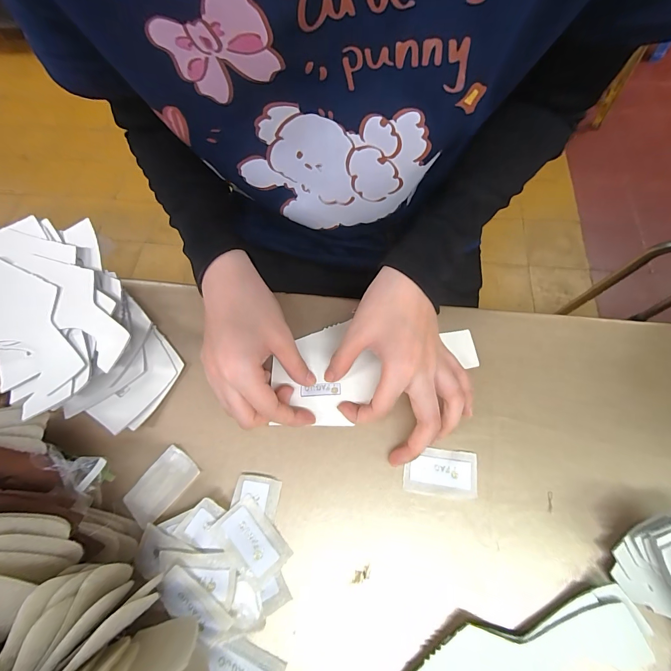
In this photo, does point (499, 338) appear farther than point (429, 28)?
Yes

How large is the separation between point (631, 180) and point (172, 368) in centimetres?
160.3

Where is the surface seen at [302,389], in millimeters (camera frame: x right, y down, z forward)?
(-29, 47, 299)

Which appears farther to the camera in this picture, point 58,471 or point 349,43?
point 58,471

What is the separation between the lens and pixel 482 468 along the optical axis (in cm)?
26.9

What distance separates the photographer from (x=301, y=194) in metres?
0.30

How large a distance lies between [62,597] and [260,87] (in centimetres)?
31.9

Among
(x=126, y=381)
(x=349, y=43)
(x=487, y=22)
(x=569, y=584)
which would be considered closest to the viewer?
(x=487, y=22)

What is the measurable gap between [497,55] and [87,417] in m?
0.39

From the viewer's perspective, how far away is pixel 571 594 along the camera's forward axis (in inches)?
9.07

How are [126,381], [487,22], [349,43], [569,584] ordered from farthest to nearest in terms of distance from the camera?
[126,381] → [569,584] → [349,43] → [487,22]

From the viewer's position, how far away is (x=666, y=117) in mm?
1290

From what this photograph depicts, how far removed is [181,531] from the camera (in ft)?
0.81

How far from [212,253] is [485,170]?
0.740 feet

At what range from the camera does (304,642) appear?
0.23m

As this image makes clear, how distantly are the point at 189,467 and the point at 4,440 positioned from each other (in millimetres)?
125

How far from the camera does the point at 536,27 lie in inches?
7.20

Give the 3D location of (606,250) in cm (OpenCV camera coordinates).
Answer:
(90.7, -28.3, 113.9)

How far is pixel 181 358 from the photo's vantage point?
314mm

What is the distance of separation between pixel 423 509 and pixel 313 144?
0.29 meters

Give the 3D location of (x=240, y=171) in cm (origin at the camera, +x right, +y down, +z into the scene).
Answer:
(-8.1, -14.0, 28.9)

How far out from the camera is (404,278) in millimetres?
256
